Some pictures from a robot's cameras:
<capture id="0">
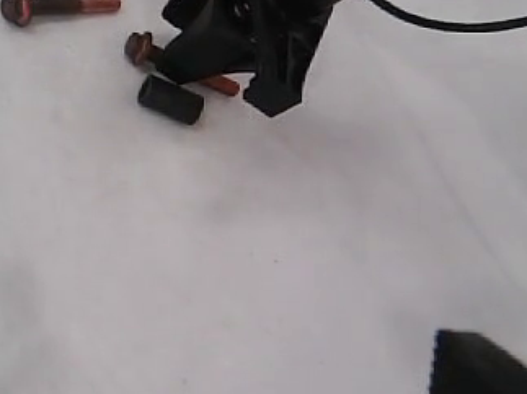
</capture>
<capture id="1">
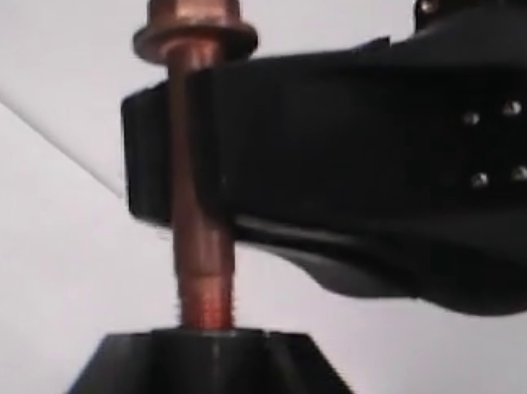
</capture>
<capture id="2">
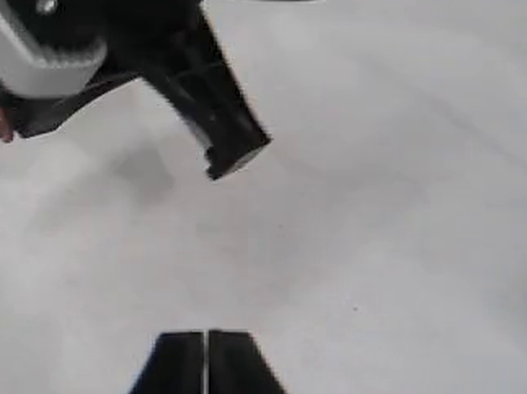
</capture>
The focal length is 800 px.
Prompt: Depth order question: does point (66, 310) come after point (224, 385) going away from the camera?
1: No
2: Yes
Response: 2

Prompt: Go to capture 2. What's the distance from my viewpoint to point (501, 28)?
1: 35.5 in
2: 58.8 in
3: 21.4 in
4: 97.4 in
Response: 3

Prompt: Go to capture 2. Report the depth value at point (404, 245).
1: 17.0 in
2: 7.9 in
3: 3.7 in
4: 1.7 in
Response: 1

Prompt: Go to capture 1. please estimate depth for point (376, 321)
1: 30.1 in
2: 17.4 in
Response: 1

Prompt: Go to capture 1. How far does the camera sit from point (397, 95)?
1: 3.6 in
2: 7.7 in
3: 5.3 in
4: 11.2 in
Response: 3

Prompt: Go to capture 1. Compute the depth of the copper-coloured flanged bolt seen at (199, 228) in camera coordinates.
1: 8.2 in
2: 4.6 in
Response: 2

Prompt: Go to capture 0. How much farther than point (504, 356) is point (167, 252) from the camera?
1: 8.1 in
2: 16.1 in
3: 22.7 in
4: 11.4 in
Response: 4

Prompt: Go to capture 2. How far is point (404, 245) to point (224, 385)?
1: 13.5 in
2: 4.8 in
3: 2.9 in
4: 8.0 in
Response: 1

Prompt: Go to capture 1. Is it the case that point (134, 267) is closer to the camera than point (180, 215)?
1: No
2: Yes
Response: 1

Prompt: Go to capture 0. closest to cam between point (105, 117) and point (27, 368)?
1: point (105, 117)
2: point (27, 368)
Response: 2

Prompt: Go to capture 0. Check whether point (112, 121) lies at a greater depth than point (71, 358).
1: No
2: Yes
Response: 2

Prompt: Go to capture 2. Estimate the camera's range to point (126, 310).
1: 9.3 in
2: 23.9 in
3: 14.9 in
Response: 3

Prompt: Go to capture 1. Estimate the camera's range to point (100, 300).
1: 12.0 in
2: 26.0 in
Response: 2

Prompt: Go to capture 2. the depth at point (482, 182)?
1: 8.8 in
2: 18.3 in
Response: 2

